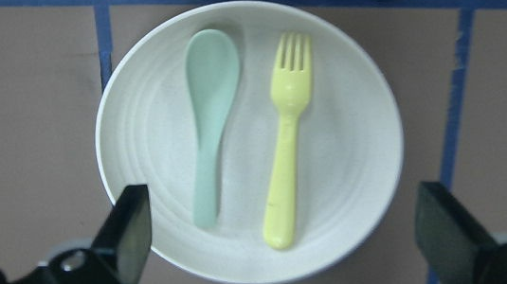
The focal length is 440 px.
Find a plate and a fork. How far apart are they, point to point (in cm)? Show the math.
Plate: pixel (351, 132), depth ~ 31.7 cm
Fork: pixel (292, 75), depth ~ 28.3 cm
Difference across the image ~ 6.0 cm
Depth difference = 31.7 - 28.3 = 3.4 cm
Total distance = sqrt(difference across the image**2 + depth difference**2) = sqrt(6.0**2 + 3.4**2) = 6.9 cm
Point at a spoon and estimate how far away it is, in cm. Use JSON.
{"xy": [211, 56], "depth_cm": 28.0}
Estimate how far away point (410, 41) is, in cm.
29.6
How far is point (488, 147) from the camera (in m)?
0.32
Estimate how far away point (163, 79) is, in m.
0.30
